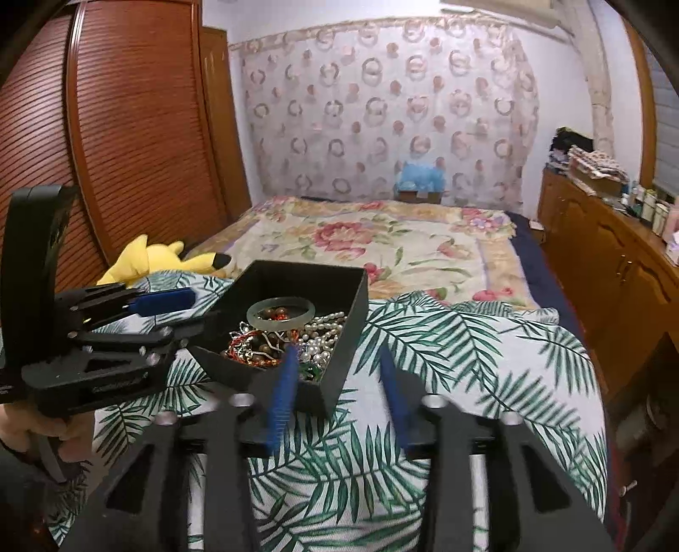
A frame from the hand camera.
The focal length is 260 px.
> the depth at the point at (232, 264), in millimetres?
Maybe 915 millimetres.
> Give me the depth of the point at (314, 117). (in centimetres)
It's roughly 173 centimetres from the lens.
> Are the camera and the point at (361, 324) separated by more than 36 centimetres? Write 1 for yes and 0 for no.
0
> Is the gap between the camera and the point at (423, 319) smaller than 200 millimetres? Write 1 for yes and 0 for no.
0
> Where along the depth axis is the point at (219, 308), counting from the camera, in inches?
Approximately 9 inches.
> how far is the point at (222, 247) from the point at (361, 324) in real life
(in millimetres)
It comes to 923 millimetres.
